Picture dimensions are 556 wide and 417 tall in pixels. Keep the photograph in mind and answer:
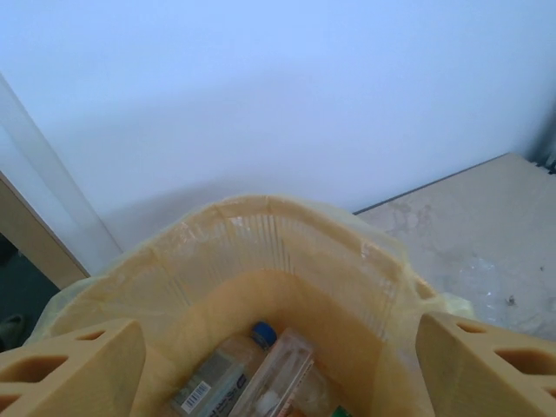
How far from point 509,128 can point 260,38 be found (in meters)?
0.61

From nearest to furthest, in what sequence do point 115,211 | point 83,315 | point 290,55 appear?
point 83,315 < point 290,55 < point 115,211

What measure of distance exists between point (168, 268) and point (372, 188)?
0.49 metres

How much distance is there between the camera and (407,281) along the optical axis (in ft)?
0.77

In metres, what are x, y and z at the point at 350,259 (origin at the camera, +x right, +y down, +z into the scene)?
(0.063, 0.044, 0.282)

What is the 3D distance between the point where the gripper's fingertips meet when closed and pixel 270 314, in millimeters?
355

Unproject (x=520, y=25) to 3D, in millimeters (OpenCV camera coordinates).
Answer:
(403, -296, 549)

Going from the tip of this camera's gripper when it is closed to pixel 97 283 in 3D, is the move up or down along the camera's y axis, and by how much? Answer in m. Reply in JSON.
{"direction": "down", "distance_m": 0.025}

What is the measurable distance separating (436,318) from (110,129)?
0.43 meters

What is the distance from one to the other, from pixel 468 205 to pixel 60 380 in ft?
2.46

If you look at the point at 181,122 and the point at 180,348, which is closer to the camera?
the point at 180,348

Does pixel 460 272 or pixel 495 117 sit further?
pixel 495 117

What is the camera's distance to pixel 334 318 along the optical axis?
35.7 cm

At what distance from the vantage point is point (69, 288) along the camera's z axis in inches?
10.01

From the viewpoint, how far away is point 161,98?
41.6 cm

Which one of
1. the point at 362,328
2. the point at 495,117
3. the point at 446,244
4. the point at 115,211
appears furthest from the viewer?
the point at 495,117

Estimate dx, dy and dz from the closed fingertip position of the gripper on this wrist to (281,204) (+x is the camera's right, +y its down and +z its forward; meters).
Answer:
(0.006, -0.036, 0.213)

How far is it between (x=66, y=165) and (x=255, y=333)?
1.052 feet

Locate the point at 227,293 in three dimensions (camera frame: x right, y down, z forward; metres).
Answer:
(-0.052, 0.096, 0.374)

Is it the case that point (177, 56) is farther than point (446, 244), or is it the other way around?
point (446, 244)

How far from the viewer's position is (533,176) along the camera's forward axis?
713mm

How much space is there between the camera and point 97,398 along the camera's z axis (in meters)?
0.07

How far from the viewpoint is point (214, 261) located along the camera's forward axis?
333mm

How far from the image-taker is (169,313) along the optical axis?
12.83 inches

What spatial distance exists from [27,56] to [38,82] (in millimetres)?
26

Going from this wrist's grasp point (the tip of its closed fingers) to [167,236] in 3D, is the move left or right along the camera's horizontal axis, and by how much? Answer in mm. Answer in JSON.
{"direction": "left", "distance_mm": 92}

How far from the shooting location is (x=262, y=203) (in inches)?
12.31
